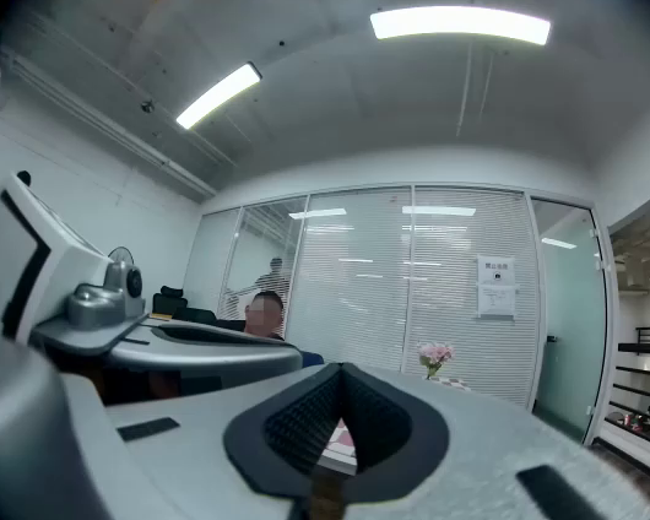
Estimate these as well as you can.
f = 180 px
Under 0.7m from the camera, the point at [504, 250]? Reply YES or NO.
Answer: NO
How far is the point at [180, 266] from the point at [502, 184]?
Answer: Around 4.34m, point to point.
checking depth order, the point at [180, 266] or the point at [325, 275] nearer the camera?
Answer: Looks like the point at [325, 275].
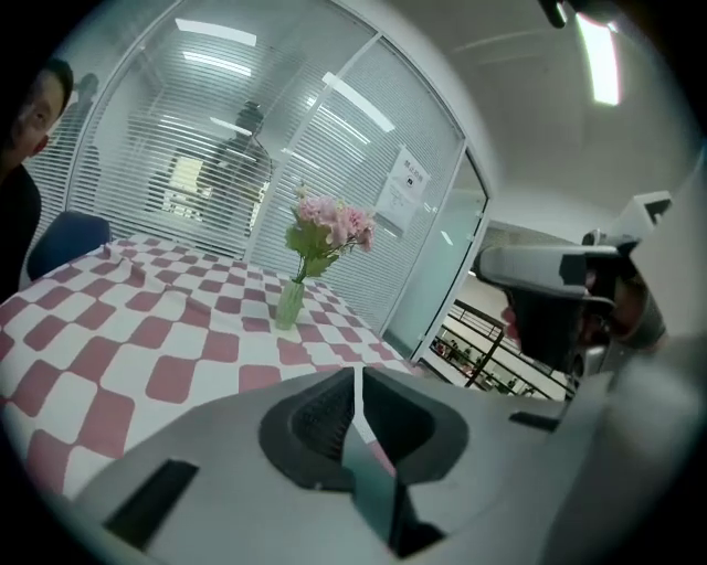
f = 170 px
Under 0.26m from the camera, the point at [333, 137]? Reply YES or NO.
Answer: NO
How far is the point at [503, 270] from the point at [227, 224]?
Answer: Around 0.85m, point to point.
checking depth order, the point at [472, 299] or the point at [390, 300] nearer the camera?
Answer: Looks like the point at [390, 300].
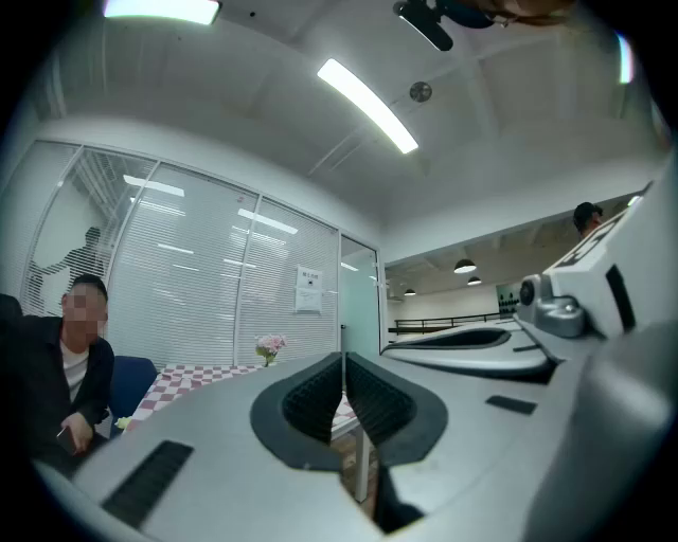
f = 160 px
Under 3.8m from the camera, the point at [420, 154]? Reply YES or NO.
Answer: YES
How far is the point at [370, 274] from the point at [451, 151]?
Answer: Around 2.65m, point to point.
checking depth order, the point at [209, 219] or the point at [440, 174] nearer the camera?
Answer: Looks like the point at [209, 219].
